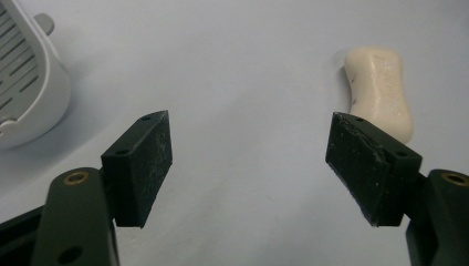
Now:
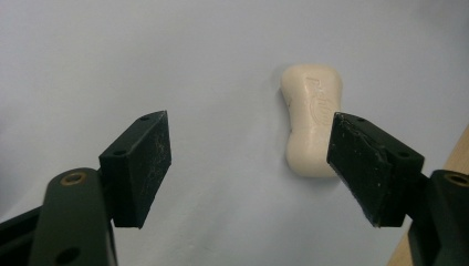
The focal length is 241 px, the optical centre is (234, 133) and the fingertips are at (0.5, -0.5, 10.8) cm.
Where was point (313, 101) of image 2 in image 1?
[379, 76]
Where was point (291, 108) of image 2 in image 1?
[355, 82]
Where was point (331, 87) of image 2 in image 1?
[395, 66]
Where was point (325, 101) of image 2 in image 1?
[390, 77]
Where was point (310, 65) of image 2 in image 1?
[374, 47]
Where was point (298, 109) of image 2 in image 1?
[363, 82]
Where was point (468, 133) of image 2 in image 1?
out of view
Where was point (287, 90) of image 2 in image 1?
[351, 66]
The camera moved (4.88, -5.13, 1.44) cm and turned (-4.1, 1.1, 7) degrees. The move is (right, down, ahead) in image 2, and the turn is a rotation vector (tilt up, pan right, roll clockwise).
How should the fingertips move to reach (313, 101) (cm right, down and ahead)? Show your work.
In image 1: (379, 76)
Lens distortion: small
Corrected for the turn = (379, 76) rotated by (4.1, -1.1, -7) degrees = (367, 41)
Disparity in y = 41 - 101 = -60 px
Pixels from centre = 41 - 133 = -92 px
Depth = (focal length * move down - pixels from centre * move ahead) / disparity = (241 * (-5.13) - (-92) * 1.44) / (-60) = (-1236.33 - (-132.48)) / (-60) = -1103.85 / (-60) = 18.4 cm
Right of the camera = (x - centre x) * depth / focal length = (313 - 234) * 18.4 / 241 = 6.0 cm
Down from the camera = (y - centre y) * depth / focal length = (101 - 133) * 18.4 / 241 = -2.4 cm
Offset = (right, down, depth) - fingertips = (6.0, -2.4, 18.4) - (0.5, -0.5, 10.8) = (5.5, -1.9, 7.6) cm
Would closing now pinch that exact spot? no
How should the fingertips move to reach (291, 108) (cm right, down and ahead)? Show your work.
In image 1: (355, 82)
Lens distortion: small
Corrected for the turn = (355, 82) rotated by (4.1, -1.1, -7) degrees = (343, 50)
Disparity in y = 50 - 108 = -58 px
Pixels from centre = 50 - 133 = -83 px
Depth = (focal length * move down - pixels from centre * move ahead) / disparity = (241 * (-5.13) - (-83) * 1.44) / (-58) = (-1236.33 - (-119.52)) / (-58) = -1116.81 / (-58) = 19.3 cm
Right of the camera = (x - centre x) * depth / focal length = (291 - 234) * 19.3 / 241 = 4.6 cm
Down from the camera = (y - centre y) * depth / focal length = (108 - 133) * 19.3 / 241 = -2.0 cm
Offset = (right, down, depth) - fingertips = (4.6, -2.0, 19.3) - (0.5, -0.5, 10.8) = (4.1, -1.5, 8.5) cm
Would closing now pinch that exact spot? no
